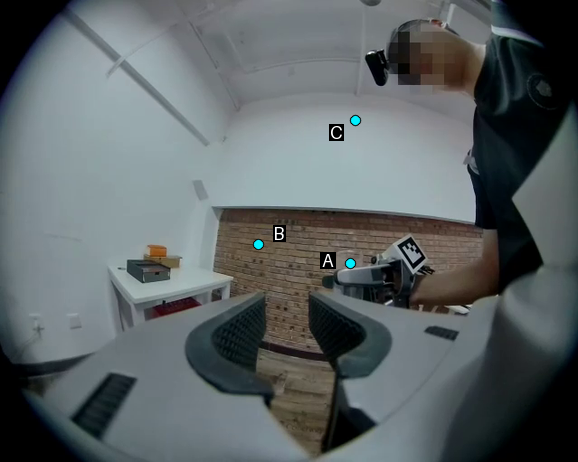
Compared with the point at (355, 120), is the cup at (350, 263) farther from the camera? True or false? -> false
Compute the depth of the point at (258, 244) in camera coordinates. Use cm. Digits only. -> 130.9
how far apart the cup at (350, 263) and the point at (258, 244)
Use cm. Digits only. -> 114.3
